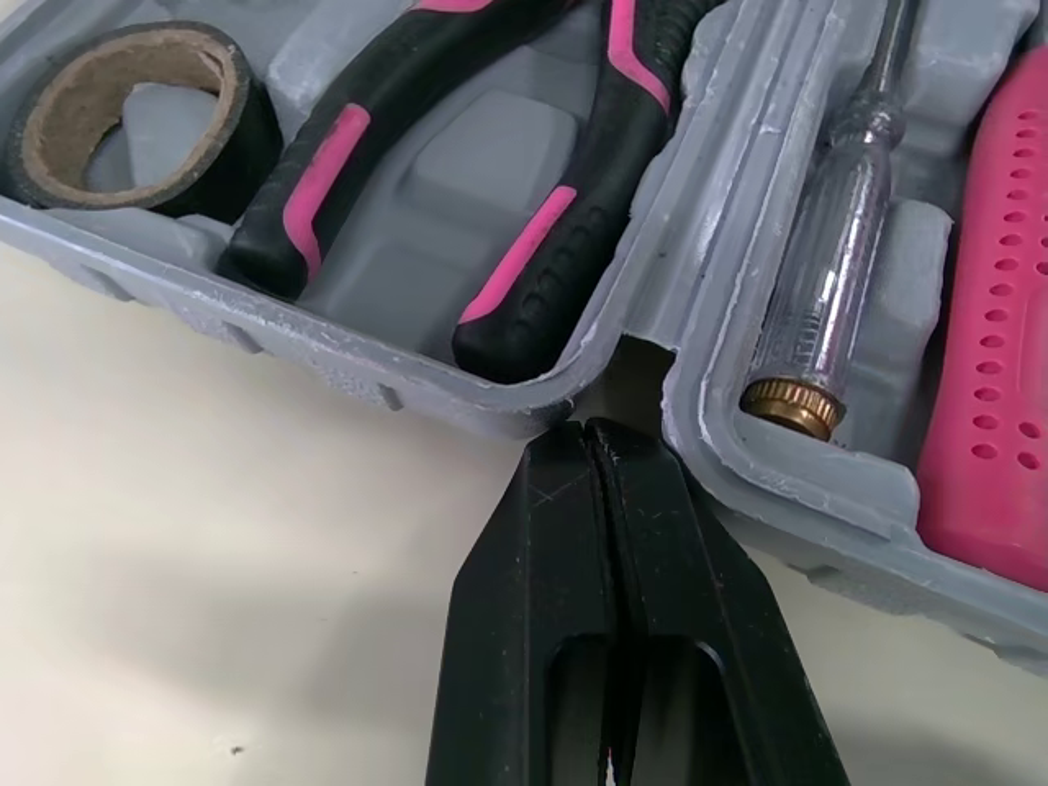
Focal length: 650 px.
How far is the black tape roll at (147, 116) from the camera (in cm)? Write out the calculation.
Physical span ≈ 4.2 cm
Edge pixels: (24, 106), (277, 128)
Apparent span = √((277 − 24)² + (128 − 106)²) = 254 px
Distance from the camera = focal length × physical span ÷ apparent span = 650 × 4.2 ÷ 254 = 10.7 cm
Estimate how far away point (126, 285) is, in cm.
9.5
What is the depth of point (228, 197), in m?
0.11
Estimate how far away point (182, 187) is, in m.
0.10
